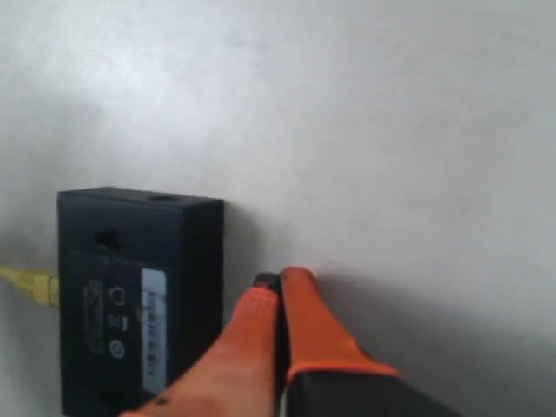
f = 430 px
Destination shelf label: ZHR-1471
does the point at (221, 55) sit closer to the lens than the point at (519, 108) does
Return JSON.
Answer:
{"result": false}
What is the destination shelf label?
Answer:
The destination shelf label is ZHR-1471.
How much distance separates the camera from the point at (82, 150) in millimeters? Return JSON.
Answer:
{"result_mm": 165}
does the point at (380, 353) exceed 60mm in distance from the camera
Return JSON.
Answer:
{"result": true}
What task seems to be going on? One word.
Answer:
Grasping
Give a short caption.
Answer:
A gripper beside a black device with a yellow cable.
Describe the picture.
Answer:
Orange and black gripper fingers are next to a small black box with a yellow cable plugged into it, on a pale surface.
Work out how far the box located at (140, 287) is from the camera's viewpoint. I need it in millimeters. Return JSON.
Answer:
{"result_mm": 122}
